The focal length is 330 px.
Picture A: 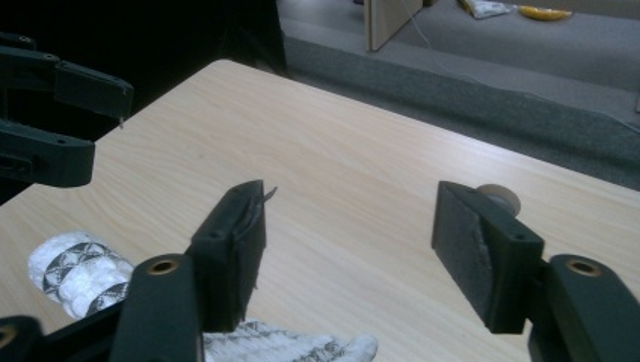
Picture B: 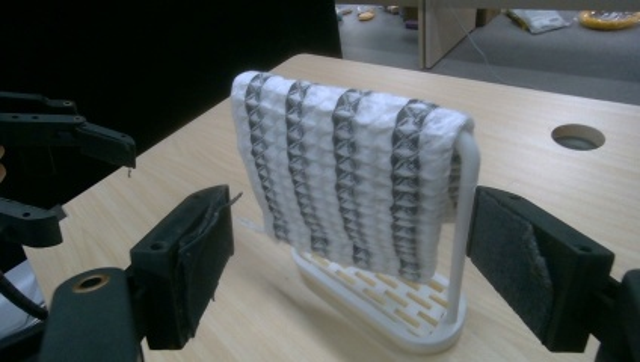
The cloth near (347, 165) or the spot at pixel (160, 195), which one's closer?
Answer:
I'd say the cloth near (347, 165).
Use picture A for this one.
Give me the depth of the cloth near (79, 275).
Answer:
About 13.4 centimetres from the camera.
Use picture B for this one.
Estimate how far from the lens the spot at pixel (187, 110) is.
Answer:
Around 118.7 centimetres.
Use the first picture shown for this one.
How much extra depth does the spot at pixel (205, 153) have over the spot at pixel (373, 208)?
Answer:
By about 9.3 centimetres.
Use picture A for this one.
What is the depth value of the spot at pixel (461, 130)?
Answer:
It's about 131.8 centimetres away.
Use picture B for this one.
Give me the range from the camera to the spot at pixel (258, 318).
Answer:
Roughly 29.8 centimetres from the viewpoint.
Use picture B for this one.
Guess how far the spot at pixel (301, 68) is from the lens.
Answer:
Maybe 65.9 centimetres.
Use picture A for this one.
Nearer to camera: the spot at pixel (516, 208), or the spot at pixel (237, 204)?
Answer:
Going with the spot at pixel (237, 204).
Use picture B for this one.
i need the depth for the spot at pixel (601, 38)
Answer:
Roughly 163.3 centimetres from the viewpoint.
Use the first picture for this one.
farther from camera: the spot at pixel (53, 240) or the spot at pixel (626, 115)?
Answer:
The spot at pixel (626, 115) is more distant.
